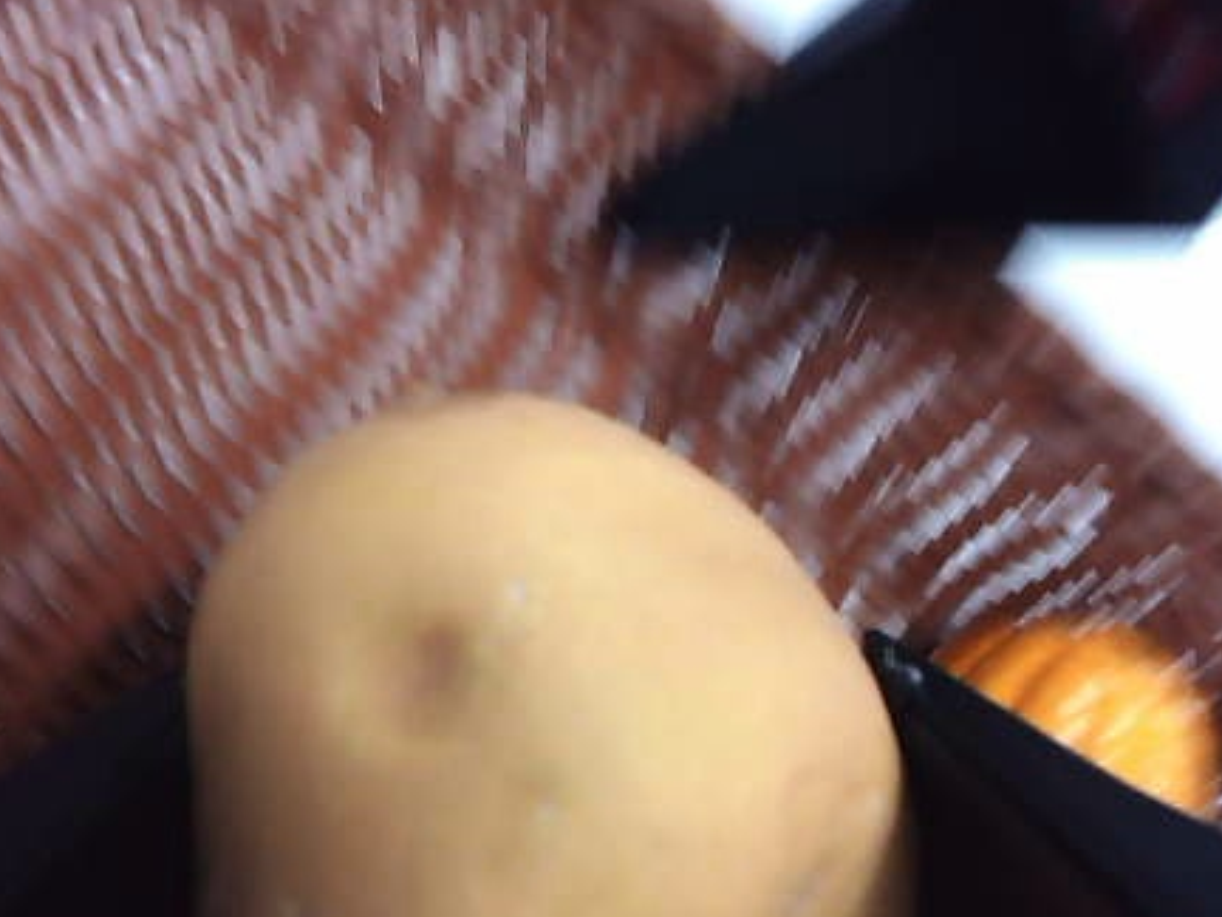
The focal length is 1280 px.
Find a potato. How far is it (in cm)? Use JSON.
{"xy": [547, 751], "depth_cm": 8.3}
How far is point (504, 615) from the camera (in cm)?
8.7
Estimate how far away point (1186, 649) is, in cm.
24.3
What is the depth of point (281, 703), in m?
0.090
